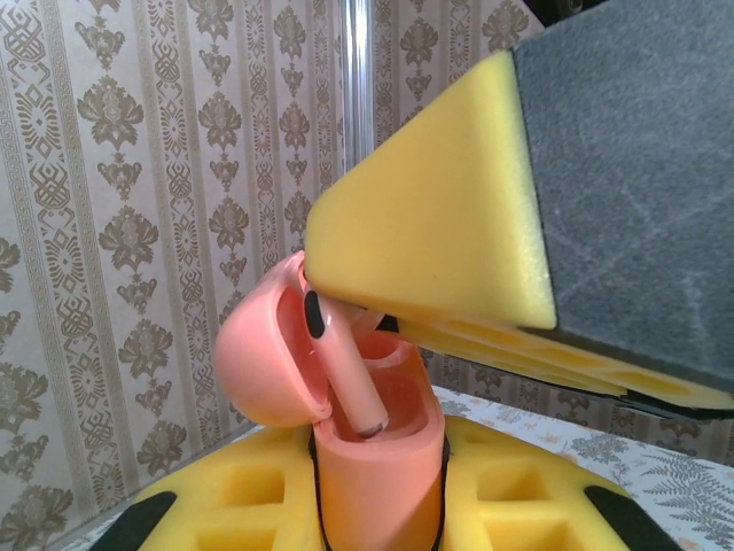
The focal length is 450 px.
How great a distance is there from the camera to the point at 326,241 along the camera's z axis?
0.066 m

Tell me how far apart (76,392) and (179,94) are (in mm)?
359

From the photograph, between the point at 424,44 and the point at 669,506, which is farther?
the point at 424,44

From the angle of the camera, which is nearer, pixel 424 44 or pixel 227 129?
pixel 227 129

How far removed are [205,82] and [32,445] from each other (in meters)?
0.453

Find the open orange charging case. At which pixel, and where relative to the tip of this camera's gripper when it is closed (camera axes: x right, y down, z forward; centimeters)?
(379, 442), offset (-0.1, -0.9, -2.6)

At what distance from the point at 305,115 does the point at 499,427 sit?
0.563 metres

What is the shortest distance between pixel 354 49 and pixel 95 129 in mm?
464

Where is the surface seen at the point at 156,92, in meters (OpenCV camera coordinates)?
(-0.247, -0.212, 0.511)

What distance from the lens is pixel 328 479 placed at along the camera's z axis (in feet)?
0.224

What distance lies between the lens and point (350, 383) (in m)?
0.069

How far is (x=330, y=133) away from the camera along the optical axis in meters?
0.776

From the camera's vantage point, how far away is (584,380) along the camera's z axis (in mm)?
69

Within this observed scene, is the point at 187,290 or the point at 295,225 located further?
the point at 295,225

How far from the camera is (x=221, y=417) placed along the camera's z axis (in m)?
0.649

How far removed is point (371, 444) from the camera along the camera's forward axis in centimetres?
6.6

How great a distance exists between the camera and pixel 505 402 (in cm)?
77.2

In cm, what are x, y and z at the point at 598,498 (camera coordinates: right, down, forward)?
(3.3, 3.2, 6.3)

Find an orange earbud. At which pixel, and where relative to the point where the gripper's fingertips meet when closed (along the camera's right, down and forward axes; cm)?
(348, 373), offset (-0.5, -2.0, -2.6)
